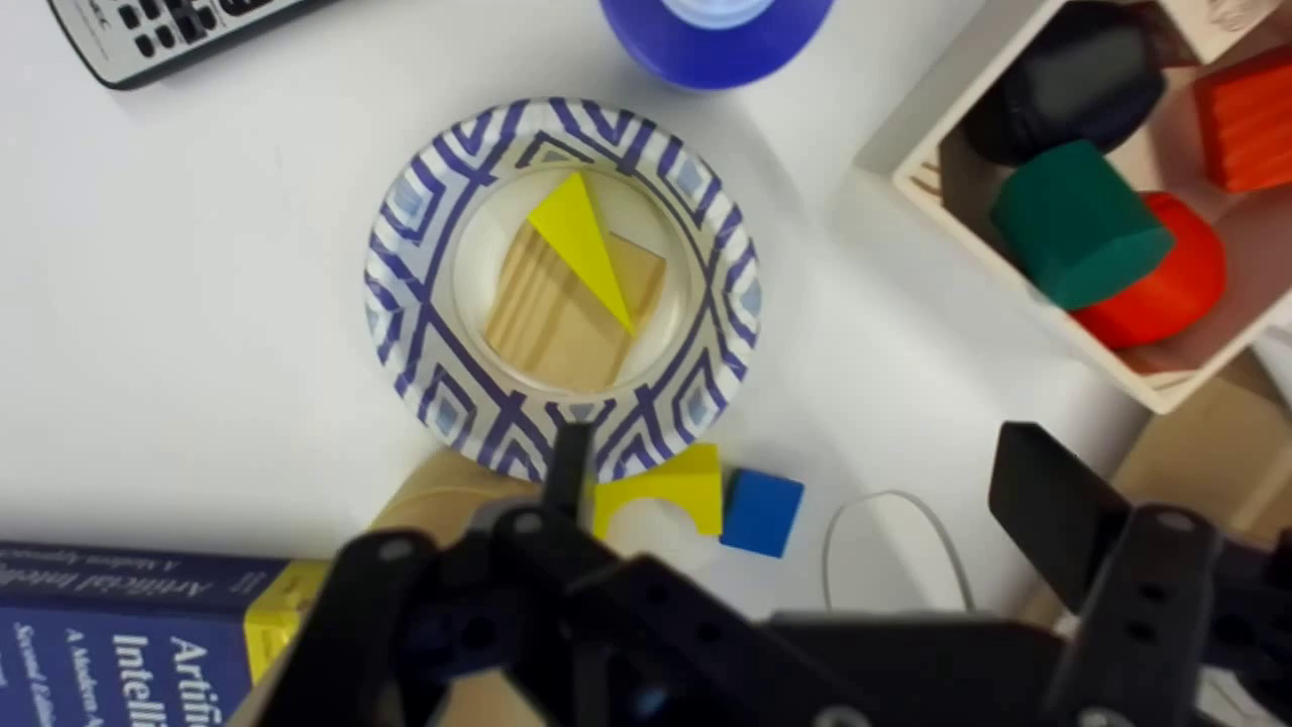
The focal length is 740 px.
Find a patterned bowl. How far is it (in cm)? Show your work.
Location: (496, 415)
Edge pixels: (366, 290), (760, 290)
Size in pixels = 760 - 366 = 394 px
Actual size ≈ 14.7 cm
Depth = focal length * actual size / size in pixels = 740 * 14.7 / 394 = 27.6 cm
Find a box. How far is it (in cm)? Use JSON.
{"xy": [922, 160], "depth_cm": 23.1}
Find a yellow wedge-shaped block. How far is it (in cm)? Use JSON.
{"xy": [567, 223], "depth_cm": 29.5}
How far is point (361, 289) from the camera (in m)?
0.319
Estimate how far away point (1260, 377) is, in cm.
29.0
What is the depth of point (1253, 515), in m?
0.301
